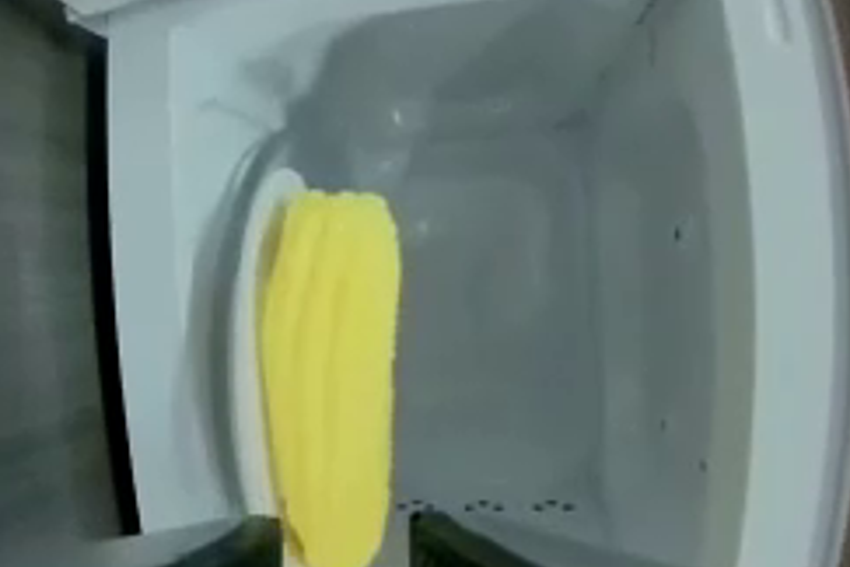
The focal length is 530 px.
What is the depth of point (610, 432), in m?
0.363
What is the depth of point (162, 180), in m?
0.164
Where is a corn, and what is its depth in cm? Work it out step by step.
Pixel: (327, 379)
Edges: (260, 386), (393, 386)
Size in pixels = 393 - 260 = 133 px
Actual size: about 5.0 cm
Distance from the camera = focal length * actual size / size in pixels = 530 * 5.0 / 133 = 19.9 cm
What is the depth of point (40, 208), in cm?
15.3
